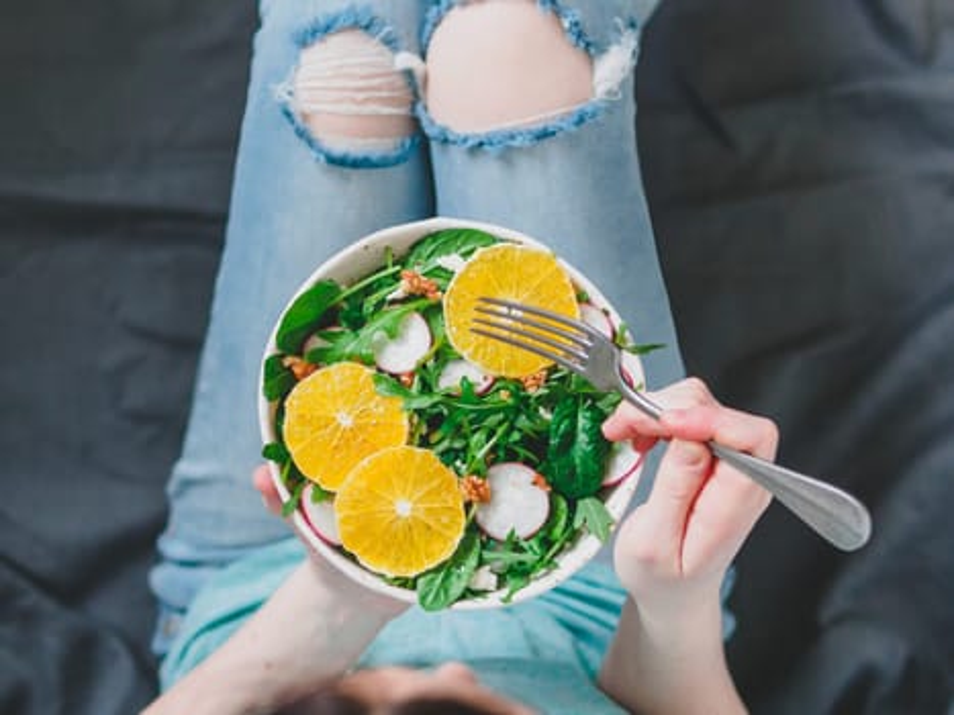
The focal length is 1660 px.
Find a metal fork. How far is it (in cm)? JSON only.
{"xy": [607, 376], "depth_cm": 74.6}
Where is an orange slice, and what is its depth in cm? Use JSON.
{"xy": [509, 287], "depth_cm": 77.8}
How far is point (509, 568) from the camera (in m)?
0.788
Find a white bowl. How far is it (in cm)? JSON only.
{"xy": [360, 268], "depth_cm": 79.4}
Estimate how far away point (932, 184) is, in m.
1.114
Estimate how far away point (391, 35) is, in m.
0.929
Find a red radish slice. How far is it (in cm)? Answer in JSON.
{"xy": [513, 503], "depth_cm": 79.1}
